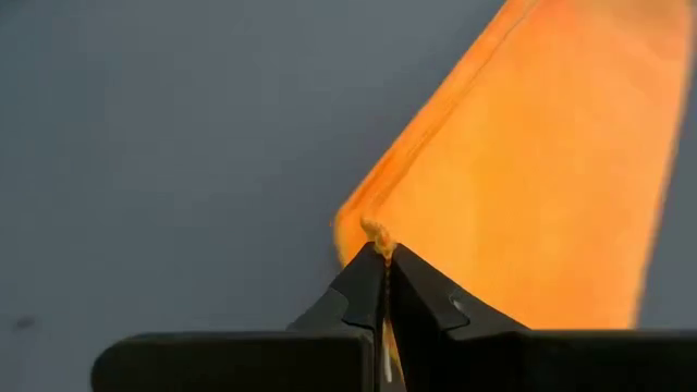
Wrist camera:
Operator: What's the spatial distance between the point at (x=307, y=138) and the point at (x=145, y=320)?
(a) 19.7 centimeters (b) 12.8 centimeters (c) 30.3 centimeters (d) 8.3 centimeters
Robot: (b)
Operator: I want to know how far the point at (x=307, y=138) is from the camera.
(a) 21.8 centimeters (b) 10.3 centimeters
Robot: (a)
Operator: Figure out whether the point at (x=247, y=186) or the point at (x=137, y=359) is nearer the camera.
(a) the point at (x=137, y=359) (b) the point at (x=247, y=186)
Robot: (a)
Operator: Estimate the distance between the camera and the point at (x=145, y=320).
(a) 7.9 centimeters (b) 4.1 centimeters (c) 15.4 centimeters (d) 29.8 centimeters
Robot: (c)
